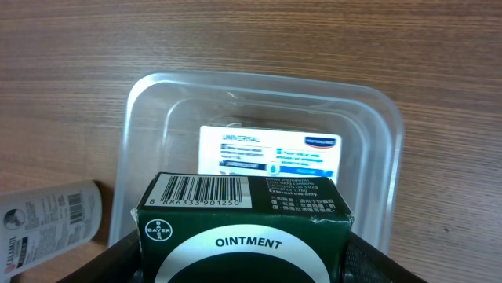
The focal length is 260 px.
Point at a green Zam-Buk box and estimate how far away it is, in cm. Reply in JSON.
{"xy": [232, 228], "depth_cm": 7.1}
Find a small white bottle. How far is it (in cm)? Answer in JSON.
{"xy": [51, 215], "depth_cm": 19.8}
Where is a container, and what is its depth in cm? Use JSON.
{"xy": [255, 97], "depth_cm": 21.9}
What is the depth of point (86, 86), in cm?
25.6
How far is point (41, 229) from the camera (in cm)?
19.1
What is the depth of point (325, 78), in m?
0.21
